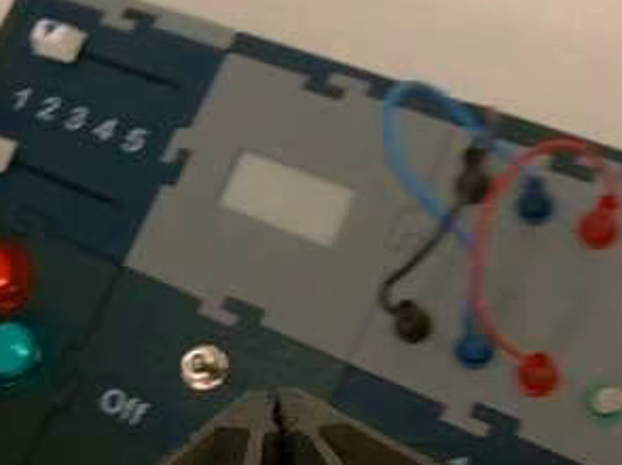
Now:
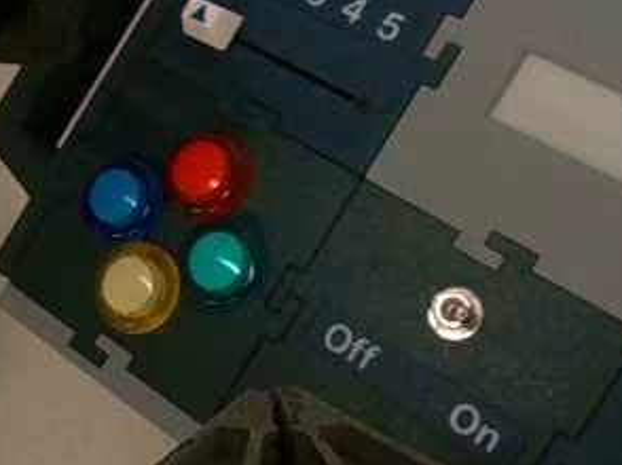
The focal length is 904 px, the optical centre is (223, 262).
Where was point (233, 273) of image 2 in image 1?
[23, 357]
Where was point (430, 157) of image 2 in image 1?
[174, 242]
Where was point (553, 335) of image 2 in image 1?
[281, 374]
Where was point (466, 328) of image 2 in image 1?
[214, 378]
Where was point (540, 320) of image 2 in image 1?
[270, 363]
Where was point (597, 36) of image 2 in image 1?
[292, 134]
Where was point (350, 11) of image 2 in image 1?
[102, 131]
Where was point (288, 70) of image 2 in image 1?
[56, 183]
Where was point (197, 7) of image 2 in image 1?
out of view
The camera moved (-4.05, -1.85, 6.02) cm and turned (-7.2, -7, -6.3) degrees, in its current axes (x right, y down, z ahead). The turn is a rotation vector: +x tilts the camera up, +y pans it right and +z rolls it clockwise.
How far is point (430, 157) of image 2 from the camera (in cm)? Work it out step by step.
Match in image 1: (174, 242)
Lens distortion: small
Without the rotation = (174, 242) rotated by (7.2, 7, 6.3) degrees = (293, 128)
Shift in x = 293 - 430 = -137 px
Pixels from centre = 293 - 223 = 70 px
Depth = (focal length · move right - pixels from centre · move ahead) / shift = (904 · (-4.05) - 70 · 6.02) / (-137) = (-3661.2 - 421.4) / (-137) = -4082.6 / (-137) = 29.8 cm
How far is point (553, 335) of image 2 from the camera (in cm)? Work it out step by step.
Match in image 1: (281, 374)
Lens distortion: small
Without the rotation = (281, 374) rotated by (7.2, 7, 6.3) degrees = (386, 273)
Shift in x = 386 - 553 = -167 px
Pixels from centre = 386 - 223 = 163 px
Depth = (focal length · move right - pixels from centre · move ahead) / shift = (904 · (-4.05) - 163 · 6.02) / (-167) = (-3661.2 - 981.26) / (-167) = -4642.46 / (-167) = 27.8 cm
